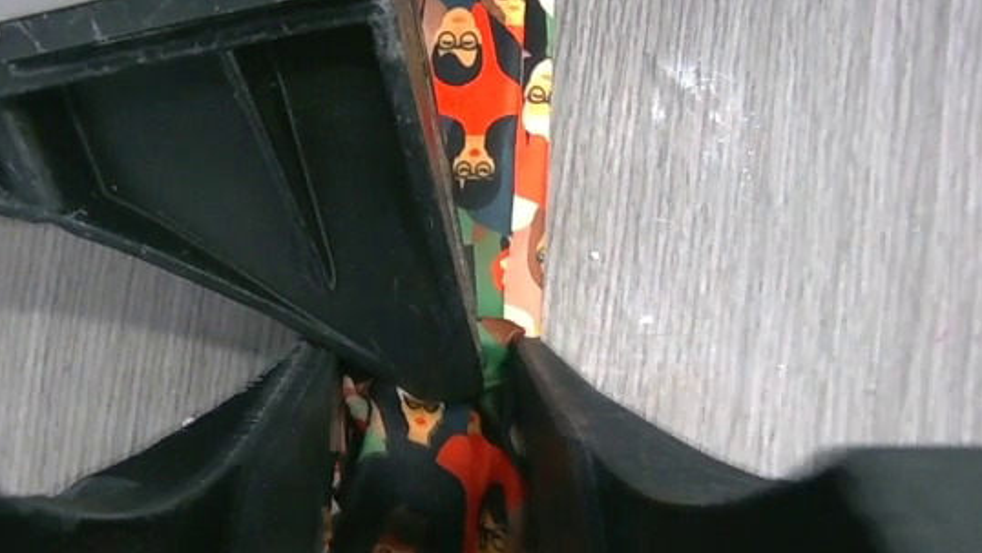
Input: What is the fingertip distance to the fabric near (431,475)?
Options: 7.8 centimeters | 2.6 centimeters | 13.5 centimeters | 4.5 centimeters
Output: 2.6 centimeters
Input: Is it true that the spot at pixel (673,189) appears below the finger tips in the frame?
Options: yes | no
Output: no
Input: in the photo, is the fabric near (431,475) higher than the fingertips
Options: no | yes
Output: no
